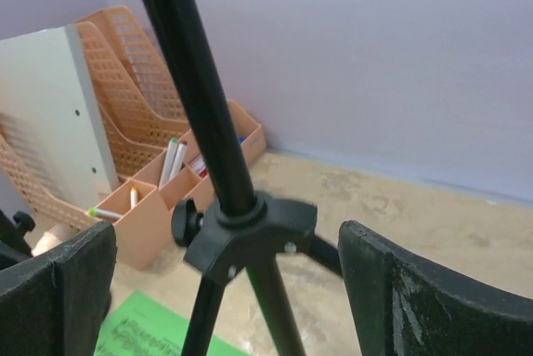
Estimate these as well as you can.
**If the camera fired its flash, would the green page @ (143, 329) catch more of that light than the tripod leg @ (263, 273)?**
no

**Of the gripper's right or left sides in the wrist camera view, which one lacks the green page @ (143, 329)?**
right

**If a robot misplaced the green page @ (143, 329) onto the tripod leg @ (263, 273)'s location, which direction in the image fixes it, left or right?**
left

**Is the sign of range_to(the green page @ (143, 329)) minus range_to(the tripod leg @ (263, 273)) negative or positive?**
positive

